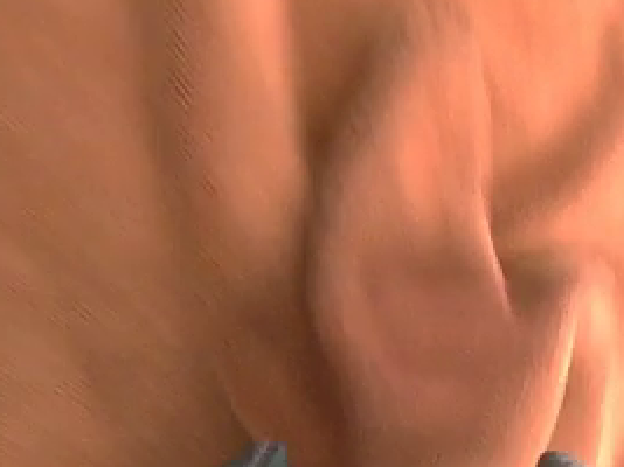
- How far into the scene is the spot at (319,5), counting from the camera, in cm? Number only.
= 22.0
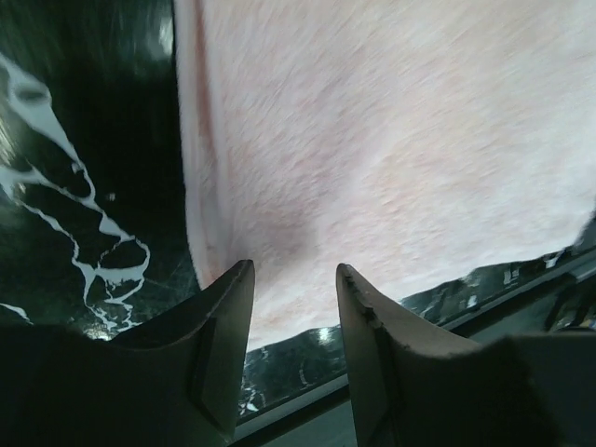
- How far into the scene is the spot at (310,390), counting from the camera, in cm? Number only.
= 24.7
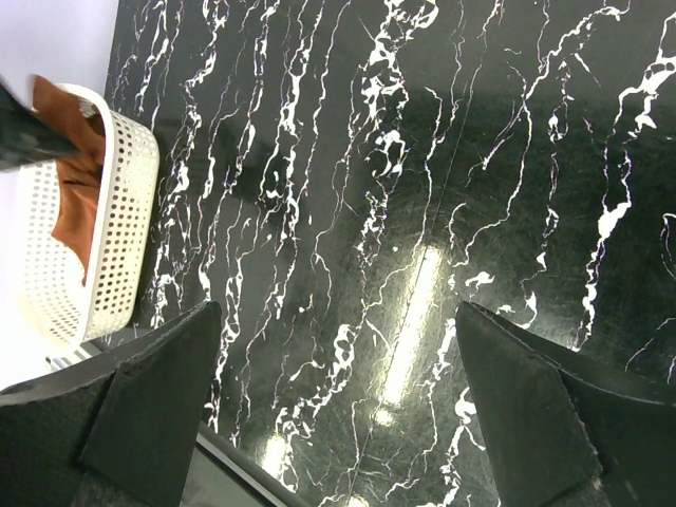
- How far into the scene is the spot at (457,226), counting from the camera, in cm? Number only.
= 35.1
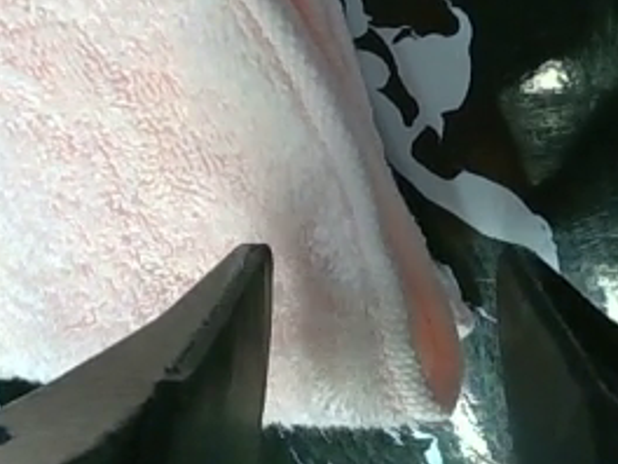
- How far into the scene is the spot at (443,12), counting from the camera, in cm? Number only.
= 13.2
